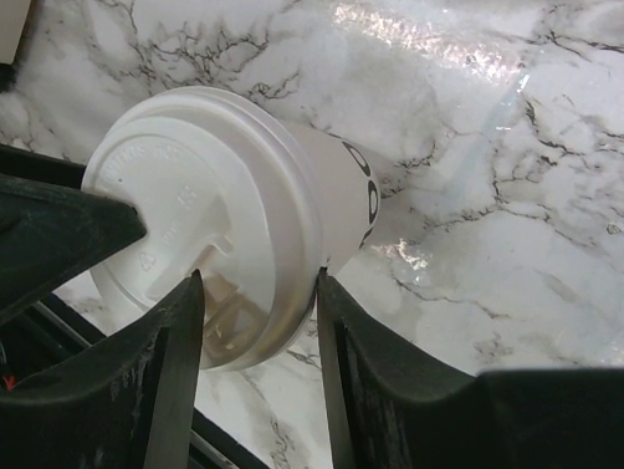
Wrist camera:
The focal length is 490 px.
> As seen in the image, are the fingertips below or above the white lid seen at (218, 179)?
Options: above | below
below
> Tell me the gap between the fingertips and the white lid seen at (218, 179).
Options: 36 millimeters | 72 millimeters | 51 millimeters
36 millimeters
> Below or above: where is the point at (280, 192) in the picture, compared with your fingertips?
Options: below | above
above
